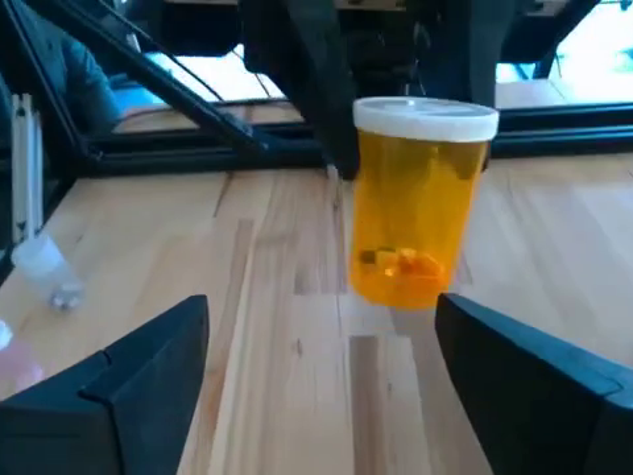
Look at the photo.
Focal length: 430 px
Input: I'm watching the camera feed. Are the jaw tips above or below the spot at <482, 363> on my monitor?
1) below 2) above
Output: 2)
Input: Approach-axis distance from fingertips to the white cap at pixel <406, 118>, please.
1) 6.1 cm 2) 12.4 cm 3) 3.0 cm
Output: 3)
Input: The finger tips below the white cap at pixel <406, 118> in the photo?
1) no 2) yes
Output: 2)
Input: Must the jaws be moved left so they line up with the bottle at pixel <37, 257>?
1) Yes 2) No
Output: 1)
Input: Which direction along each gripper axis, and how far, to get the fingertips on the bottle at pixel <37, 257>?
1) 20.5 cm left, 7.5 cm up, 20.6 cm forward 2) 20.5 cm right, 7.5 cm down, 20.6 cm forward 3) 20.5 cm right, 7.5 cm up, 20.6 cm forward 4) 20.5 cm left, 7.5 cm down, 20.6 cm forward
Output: 4)
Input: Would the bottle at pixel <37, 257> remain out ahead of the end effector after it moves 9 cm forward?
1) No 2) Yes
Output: 2)
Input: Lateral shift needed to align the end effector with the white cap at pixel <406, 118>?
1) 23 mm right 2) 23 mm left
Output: 1)
